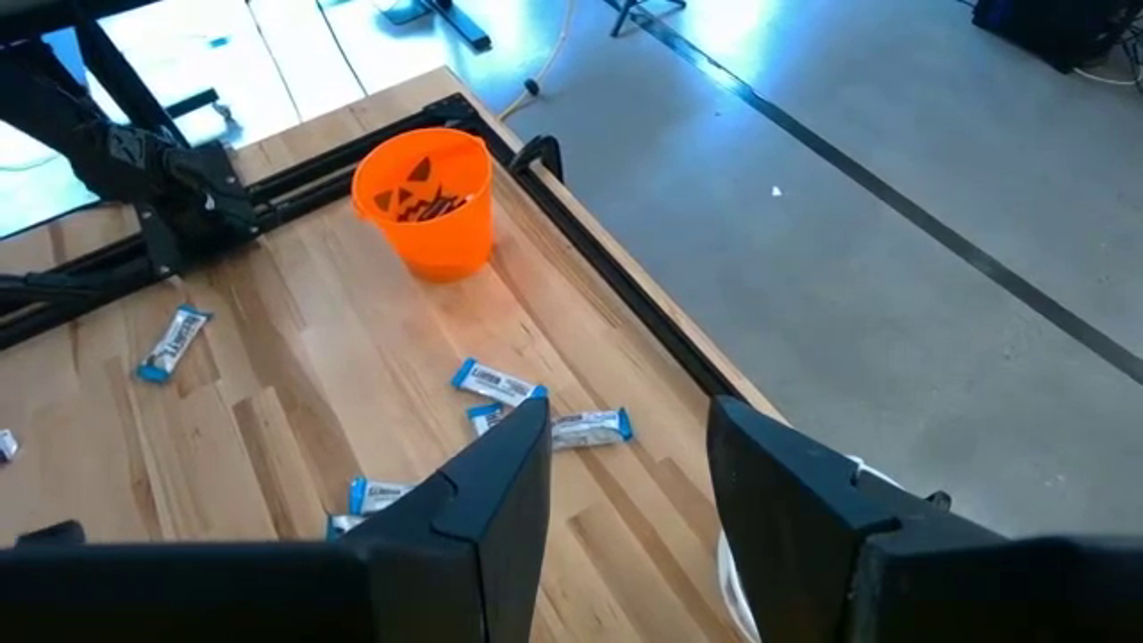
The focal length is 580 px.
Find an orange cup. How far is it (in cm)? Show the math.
Location: (422, 177)
Opposite edges: (422, 129), (422, 277)
Apparent size = 277 - 129 = 148 px
Actual size ≈ 16.8 cm
Distance = focal length * actual size / apparent size = 580 * 16.8 / 148 = 65.8 cm
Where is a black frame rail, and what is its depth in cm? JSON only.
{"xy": [113, 270], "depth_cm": 67.6}
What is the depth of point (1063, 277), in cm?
169.0
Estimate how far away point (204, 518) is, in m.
0.53
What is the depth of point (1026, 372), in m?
1.52
